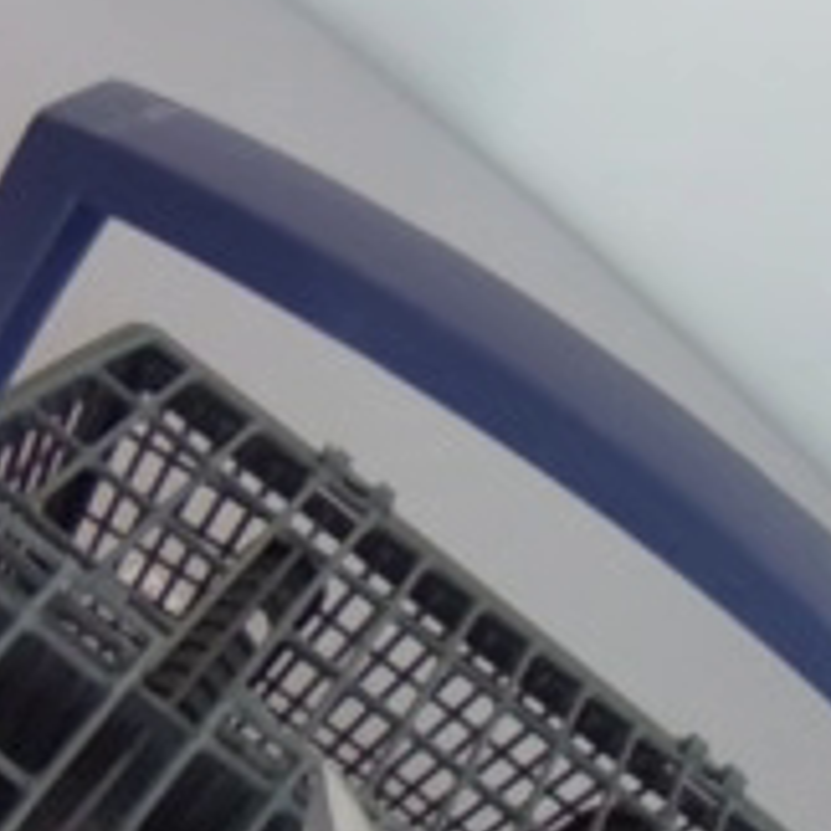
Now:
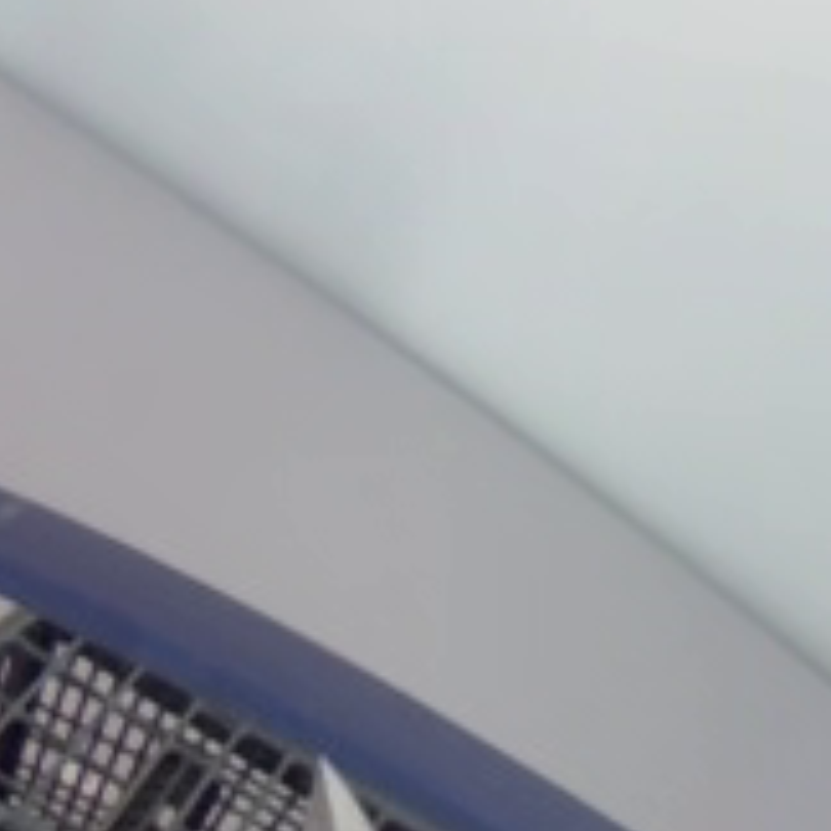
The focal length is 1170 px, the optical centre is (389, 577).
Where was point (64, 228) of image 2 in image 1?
[142, 4]
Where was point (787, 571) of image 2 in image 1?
out of view
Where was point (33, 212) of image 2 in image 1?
out of view
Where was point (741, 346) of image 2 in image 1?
out of view
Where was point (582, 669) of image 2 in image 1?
hidden
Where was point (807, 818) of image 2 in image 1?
out of view
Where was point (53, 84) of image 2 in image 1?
out of view
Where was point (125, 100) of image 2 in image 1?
out of view
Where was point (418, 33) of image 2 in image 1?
out of view
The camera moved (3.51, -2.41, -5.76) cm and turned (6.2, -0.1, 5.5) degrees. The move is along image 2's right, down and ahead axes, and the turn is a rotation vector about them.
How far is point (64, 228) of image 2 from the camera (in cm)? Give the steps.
Match in image 1: (142, 4)
Lens distortion: too large to triangulate
Depth ≈ 64.7 cm
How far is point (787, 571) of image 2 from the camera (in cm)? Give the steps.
Match in image 1: out of view, so can't triangulate
Depth ≈ 66.0 cm
